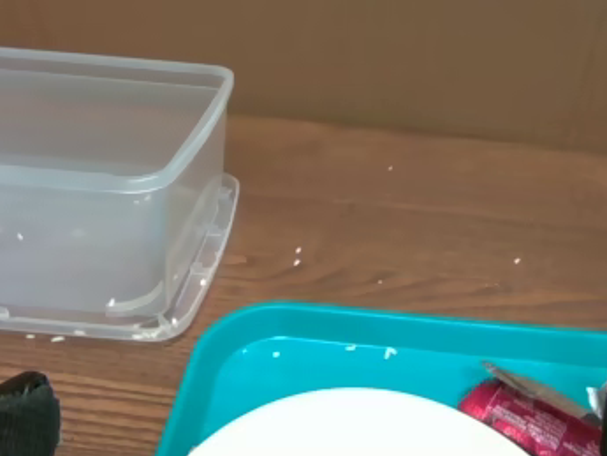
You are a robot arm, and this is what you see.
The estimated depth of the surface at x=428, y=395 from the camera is 308 mm.
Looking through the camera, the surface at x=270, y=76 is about 605 mm away.
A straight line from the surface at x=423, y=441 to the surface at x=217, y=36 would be 465 mm long.
